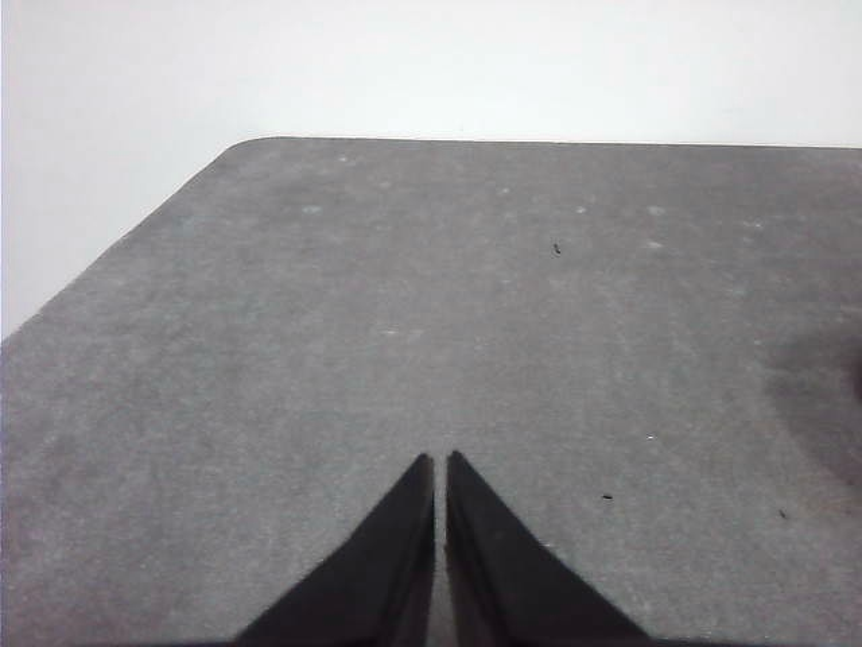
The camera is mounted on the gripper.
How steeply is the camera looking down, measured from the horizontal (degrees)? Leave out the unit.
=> 33
